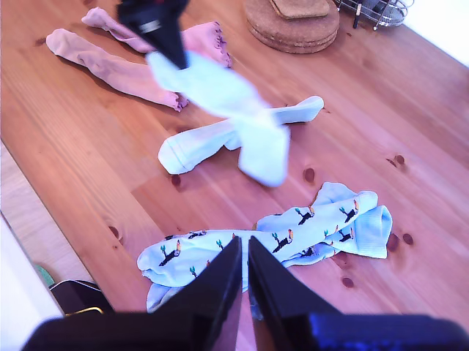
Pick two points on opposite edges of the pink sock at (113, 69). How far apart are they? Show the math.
Real size ~ 24.1 cm
Edges: (46, 39), (187, 102)
Size in pixels = sqrt((187 - 46)**2 + (102 - 39)**2) = 154 px
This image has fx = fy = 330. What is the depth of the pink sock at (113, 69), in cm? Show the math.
Distance = focal length * real size / size in pixels = 330 * 24.1 / 154 = 51.6 cm
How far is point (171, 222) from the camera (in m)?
0.401
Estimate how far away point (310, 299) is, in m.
0.084
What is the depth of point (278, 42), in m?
0.586
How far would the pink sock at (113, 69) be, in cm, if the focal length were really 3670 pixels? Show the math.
Distance = focal length * real size / size in pixels = 3670 * 24.1 / 154 = 574.3 cm
